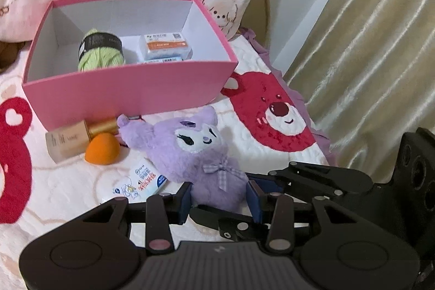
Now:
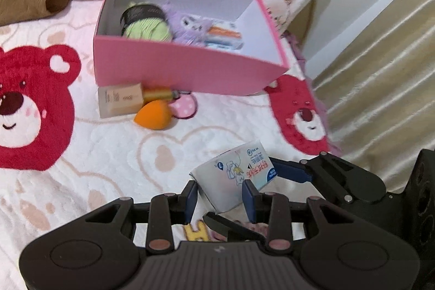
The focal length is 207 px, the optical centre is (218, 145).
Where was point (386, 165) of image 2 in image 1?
[383, 140]
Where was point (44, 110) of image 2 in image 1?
[6, 164]
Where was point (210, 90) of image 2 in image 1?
[161, 109]
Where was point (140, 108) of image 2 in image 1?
[88, 145]
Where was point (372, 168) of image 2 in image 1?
[370, 146]
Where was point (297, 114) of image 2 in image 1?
[269, 110]
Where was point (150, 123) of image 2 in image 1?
[100, 159]
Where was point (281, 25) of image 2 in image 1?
[231, 22]
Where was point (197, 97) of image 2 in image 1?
[149, 120]
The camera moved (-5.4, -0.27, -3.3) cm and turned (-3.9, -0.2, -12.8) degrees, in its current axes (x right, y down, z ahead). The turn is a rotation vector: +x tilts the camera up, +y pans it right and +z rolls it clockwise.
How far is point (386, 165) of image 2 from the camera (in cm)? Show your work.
Same point in image 1: (383, 140)
Lens distortion: too large to triangulate
Estimated depth ≈ 53.5 cm
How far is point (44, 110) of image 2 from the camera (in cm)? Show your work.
Same point in image 1: (6, 164)
Lens distortion: too large to triangulate
Estimated depth ≈ 19.2 cm
